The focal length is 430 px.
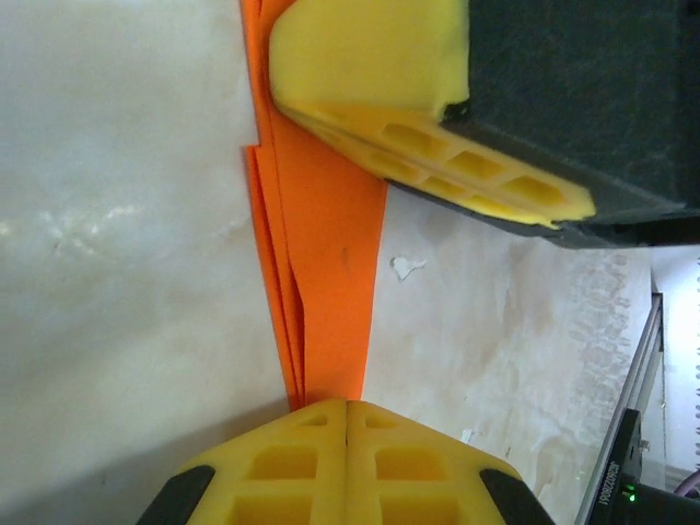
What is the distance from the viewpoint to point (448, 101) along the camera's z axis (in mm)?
58

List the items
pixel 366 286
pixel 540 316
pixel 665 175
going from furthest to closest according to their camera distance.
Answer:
pixel 540 316 → pixel 366 286 → pixel 665 175

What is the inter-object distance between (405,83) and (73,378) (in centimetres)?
6.3

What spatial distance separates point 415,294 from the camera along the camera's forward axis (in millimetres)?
125

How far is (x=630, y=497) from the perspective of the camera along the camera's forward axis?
31.0cm

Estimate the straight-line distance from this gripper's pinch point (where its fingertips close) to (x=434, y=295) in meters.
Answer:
0.05

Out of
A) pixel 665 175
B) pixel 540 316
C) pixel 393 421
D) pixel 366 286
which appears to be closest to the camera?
pixel 665 175

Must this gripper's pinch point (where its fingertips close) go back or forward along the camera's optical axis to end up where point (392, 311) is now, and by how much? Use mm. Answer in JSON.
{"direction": "forward", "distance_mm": 23}

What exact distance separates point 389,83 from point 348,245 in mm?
45

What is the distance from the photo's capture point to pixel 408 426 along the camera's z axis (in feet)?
0.26

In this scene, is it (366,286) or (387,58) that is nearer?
(387,58)

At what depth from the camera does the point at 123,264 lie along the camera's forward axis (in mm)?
66

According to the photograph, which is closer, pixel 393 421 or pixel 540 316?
pixel 393 421

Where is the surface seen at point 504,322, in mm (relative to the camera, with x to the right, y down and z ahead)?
(65, 23, 173)

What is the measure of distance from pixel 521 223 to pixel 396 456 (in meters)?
0.06

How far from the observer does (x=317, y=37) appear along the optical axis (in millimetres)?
71

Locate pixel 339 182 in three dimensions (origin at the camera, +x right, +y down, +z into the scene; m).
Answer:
(-0.001, -0.019, 0.098)

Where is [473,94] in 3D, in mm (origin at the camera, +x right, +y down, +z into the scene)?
(18, -23, 58)

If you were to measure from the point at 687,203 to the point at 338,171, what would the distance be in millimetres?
64

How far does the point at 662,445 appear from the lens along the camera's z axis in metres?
0.57

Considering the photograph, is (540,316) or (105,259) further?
(540,316)

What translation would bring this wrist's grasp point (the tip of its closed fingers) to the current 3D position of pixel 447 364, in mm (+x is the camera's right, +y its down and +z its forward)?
(33, -2, 47)

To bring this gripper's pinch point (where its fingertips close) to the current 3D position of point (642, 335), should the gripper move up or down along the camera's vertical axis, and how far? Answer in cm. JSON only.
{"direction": "down", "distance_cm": 3.7}

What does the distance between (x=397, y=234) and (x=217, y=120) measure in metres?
0.06

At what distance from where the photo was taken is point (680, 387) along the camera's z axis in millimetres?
546

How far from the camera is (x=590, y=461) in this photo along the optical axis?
0.946 feet

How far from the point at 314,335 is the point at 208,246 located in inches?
1.25
